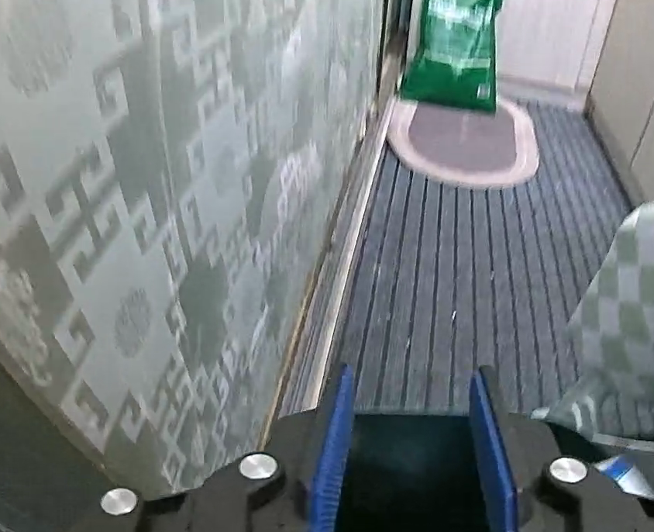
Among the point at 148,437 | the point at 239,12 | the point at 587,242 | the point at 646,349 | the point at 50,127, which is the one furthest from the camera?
the point at 587,242

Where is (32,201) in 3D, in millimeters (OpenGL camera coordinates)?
(-86, 18, -118)

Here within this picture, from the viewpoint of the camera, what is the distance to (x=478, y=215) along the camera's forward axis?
35.25 inches

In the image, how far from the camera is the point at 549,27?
1.132 m

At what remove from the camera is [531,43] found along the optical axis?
1184mm

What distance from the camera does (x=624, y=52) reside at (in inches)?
38.19

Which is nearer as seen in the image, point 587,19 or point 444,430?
point 444,430

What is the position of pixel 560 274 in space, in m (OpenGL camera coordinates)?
(0.417, -0.016, -0.784)

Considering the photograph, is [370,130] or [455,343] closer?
[455,343]

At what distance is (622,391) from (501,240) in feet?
1.794

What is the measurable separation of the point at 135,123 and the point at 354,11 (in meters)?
0.466

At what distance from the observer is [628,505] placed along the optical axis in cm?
6.0

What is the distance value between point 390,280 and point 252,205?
48.0cm

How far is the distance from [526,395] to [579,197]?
1.821 ft

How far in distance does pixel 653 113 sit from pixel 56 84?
1.082 m

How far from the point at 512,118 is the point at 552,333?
29.65 inches

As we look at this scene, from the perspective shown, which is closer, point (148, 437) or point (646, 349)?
point (148, 437)

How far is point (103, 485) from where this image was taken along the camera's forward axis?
0.157 m

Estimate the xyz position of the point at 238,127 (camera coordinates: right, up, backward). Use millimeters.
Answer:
(-54, 80, -270)

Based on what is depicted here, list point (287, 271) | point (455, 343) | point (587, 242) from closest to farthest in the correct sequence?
point (287, 271) → point (455, 343) → point (587, 242)

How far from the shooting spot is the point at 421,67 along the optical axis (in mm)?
1186

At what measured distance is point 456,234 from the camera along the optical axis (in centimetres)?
85.6

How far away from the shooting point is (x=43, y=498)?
112 millimetres
